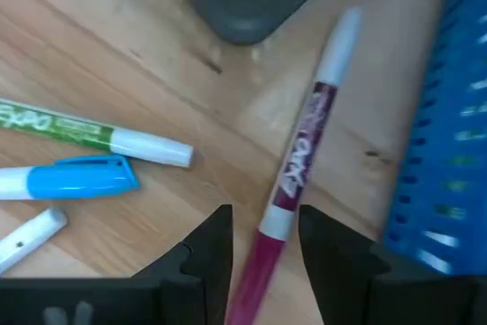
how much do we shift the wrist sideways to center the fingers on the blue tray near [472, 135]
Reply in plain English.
The left-right offset of the blue tray near [472, 135] with respect to the end effector is 5.5 cm to the right.
